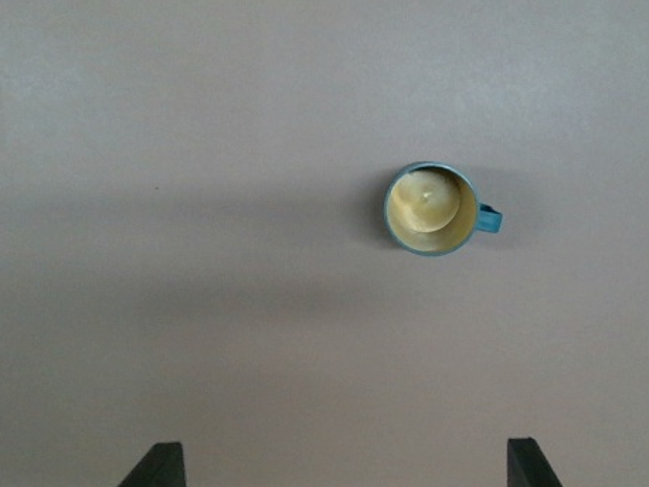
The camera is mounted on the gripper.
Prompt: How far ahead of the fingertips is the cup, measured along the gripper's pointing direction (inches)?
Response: I'd say 16.0 in.

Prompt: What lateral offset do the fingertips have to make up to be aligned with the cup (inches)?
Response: About 2.5 in right, I think.

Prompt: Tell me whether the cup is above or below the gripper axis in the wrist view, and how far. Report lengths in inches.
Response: Jog 2.1 in up.

